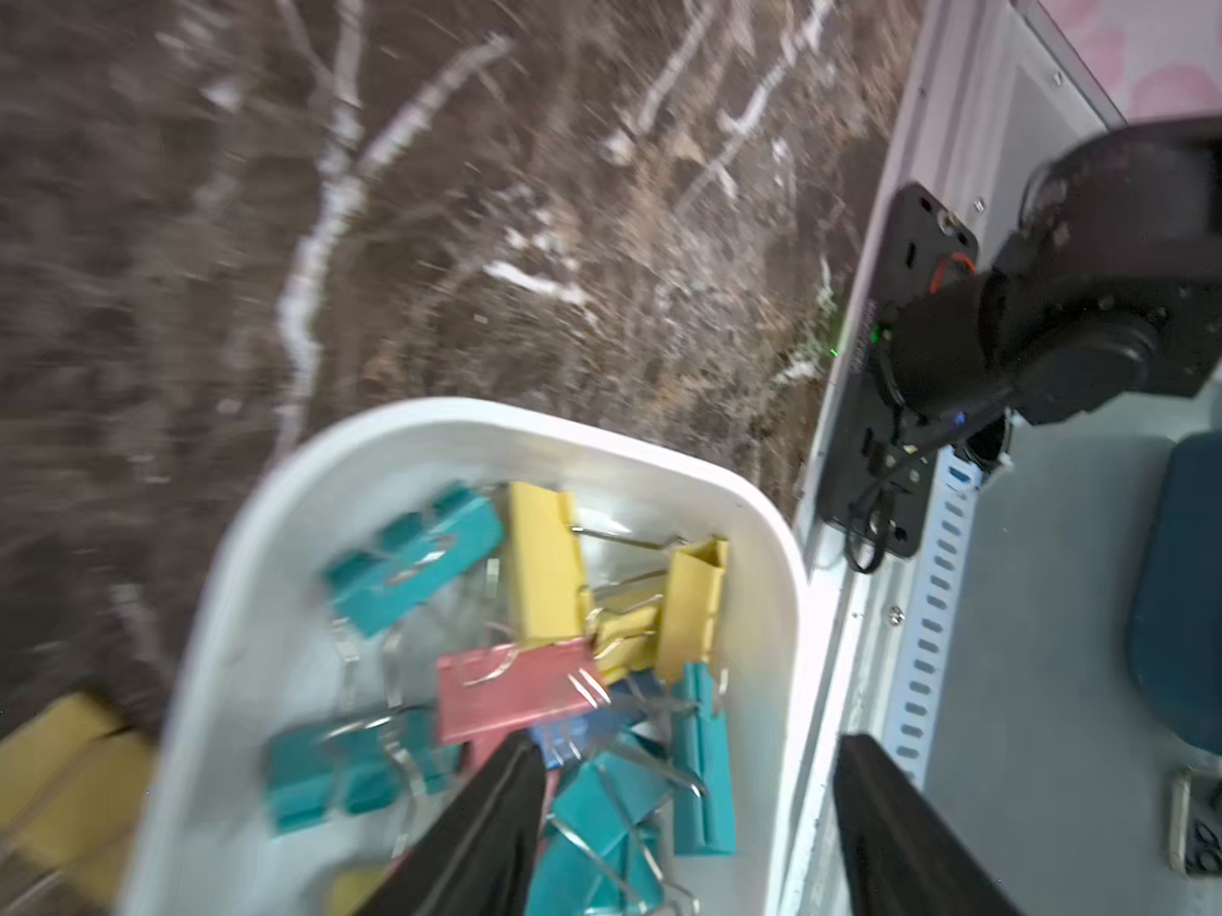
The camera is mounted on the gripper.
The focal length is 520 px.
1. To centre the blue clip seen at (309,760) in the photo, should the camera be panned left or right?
Left
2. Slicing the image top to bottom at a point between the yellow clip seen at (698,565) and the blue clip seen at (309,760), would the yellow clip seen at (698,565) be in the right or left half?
Right
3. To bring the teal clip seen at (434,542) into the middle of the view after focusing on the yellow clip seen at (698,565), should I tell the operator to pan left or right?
Left
